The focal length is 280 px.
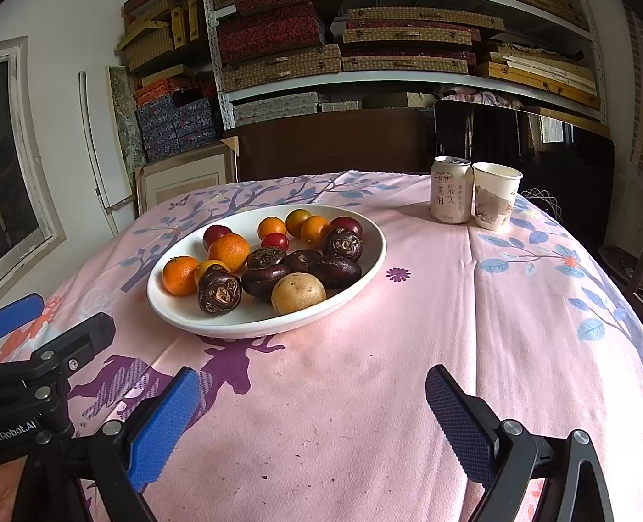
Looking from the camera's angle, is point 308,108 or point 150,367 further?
point 308,108

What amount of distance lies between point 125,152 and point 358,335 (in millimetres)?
1653

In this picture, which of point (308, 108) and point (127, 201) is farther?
point (127, 201)

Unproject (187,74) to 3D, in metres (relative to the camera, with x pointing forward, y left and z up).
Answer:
(1.259, 0.768, 1.127)

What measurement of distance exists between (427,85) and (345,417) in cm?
137.1

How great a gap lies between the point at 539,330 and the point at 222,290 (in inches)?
10.94

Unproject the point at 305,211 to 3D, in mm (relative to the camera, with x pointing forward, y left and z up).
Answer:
(357, 20, 64)

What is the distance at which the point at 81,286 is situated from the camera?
0.335 meters

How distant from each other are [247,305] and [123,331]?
0.504 feet

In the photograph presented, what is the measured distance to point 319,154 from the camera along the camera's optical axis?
45.45 inches

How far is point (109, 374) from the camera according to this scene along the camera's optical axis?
0.197 meters

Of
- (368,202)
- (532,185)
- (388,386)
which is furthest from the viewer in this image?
(532,185)

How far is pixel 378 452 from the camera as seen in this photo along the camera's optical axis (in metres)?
0.133

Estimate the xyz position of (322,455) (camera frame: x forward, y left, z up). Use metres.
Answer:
(0.136, -0.001, -0.112)

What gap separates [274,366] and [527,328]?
21.4 cm

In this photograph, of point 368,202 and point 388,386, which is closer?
point 388,386

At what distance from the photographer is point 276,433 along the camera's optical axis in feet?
0.497

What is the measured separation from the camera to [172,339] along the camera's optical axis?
23.4cm

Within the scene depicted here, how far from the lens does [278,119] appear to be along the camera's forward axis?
1.134m

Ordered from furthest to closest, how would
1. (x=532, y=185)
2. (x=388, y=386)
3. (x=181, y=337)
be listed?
(x=532, y=185) → (x=181, y=337) → (x=388, y=386)

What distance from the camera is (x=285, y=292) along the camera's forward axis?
21.4 centimetres

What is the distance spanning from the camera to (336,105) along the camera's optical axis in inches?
43.54

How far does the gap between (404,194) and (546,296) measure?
0.322 metres
